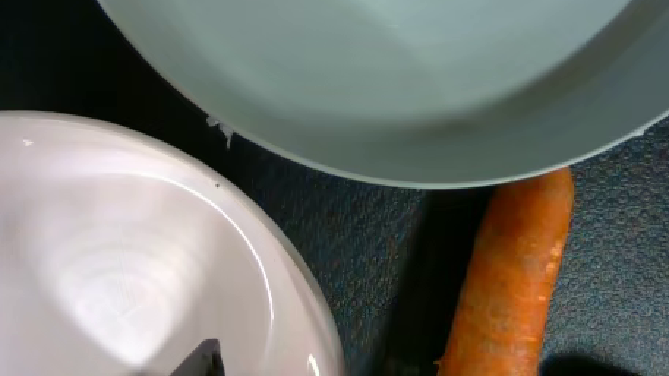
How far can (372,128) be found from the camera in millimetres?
128

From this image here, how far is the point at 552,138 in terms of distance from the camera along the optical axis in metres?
0.12

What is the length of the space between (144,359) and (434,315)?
86 millimetres

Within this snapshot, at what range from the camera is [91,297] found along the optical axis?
123mm

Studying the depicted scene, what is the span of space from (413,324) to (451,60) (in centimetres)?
7.8

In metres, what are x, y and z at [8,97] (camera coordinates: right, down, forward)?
(-0.089, -0.025, 0.123)

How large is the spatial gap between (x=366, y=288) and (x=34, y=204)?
0.09 m

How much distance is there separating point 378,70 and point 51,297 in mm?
107

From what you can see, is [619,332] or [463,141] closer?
[463,141]

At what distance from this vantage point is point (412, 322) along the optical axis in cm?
14.6

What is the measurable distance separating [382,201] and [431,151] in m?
0.02

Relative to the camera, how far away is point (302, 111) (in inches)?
4.98

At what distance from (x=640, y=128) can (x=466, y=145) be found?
4.0 cm

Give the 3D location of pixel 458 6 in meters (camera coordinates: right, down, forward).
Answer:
(0.033, -0.048, 0.129)

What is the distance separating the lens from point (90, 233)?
118 mm

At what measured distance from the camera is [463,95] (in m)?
0.13

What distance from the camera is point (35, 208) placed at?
112mm

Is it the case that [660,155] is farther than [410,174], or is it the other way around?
[660,155]

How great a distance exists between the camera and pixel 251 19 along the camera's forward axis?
123 millimetres

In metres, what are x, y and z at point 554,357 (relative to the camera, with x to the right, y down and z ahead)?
(0.069, 0.054, 0.153)

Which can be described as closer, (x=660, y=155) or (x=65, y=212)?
(x=65, y=212)
